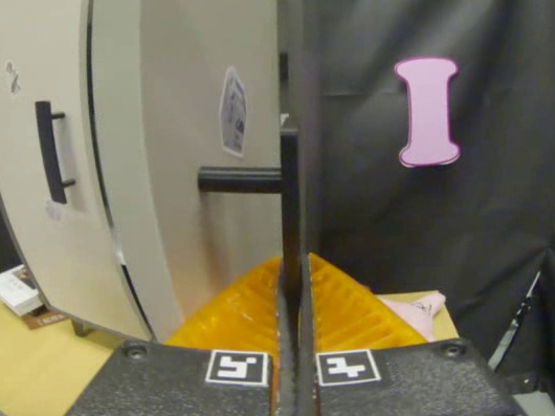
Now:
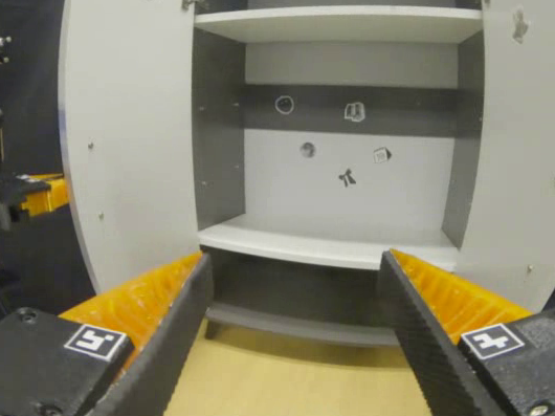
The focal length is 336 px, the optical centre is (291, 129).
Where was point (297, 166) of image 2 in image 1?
hidden
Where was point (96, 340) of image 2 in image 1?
on the gripper
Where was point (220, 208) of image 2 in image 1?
hidden
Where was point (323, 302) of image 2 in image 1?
hidden
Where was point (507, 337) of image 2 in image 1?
on the gripper
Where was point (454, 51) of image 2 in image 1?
[296, 9]
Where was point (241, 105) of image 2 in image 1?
hidden
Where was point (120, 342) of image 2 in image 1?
on the gripper
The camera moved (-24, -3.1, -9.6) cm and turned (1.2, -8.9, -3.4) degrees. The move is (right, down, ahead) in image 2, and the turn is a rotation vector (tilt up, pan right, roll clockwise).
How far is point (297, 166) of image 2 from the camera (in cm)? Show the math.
Same point in image 1: hidden, so can't triangulate
Depth by eye ~ 77.9 cm
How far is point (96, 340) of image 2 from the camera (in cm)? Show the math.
Same point in image 1: it moves with the camera, so can't triangulate
Depth by eye ~ 6.2 cm
